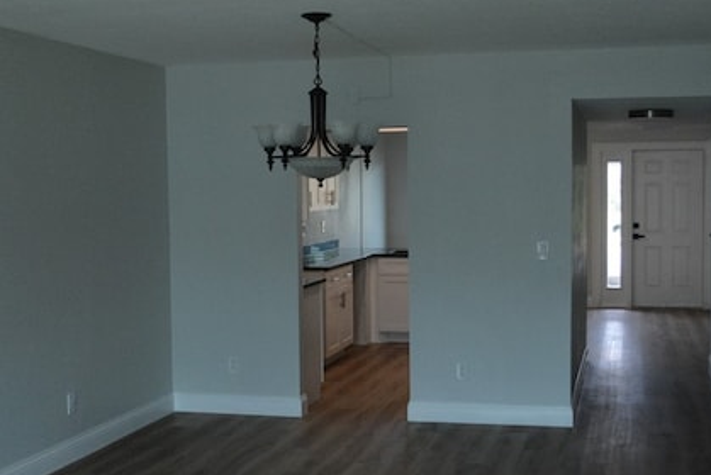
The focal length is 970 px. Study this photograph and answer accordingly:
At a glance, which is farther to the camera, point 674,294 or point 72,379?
point 674,294

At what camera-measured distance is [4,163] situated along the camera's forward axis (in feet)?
15.8

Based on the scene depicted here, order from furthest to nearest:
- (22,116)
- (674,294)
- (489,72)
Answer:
(674,294)
(489,72)
(22,116)

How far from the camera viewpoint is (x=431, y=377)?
629 centimetres

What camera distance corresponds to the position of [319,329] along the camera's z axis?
7.02m

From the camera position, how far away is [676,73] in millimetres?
5823

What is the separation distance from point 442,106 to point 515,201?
2.49ft

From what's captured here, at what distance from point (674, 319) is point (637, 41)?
20.0 ft

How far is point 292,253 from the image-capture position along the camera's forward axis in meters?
6.43

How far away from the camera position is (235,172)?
21.3 ft

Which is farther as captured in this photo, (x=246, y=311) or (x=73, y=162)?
(x=246, y=311)

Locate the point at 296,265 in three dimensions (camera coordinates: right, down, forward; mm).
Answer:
(-393, 186, 6449)

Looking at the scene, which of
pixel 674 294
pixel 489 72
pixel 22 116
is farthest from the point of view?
pixel 674 294

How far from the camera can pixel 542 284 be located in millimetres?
6087

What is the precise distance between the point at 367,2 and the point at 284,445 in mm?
2780

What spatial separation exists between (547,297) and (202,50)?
8.49 feet

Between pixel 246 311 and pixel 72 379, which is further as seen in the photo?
pixel 246 311

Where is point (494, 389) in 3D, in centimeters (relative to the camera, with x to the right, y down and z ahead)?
(89, 97, 621)

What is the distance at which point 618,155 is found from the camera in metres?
12.1

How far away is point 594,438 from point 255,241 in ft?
8.20

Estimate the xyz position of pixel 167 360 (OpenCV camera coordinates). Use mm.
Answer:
(-1273, 832, 6597)

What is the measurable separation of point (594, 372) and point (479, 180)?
2.59 metres

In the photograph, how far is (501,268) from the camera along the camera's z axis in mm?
6141
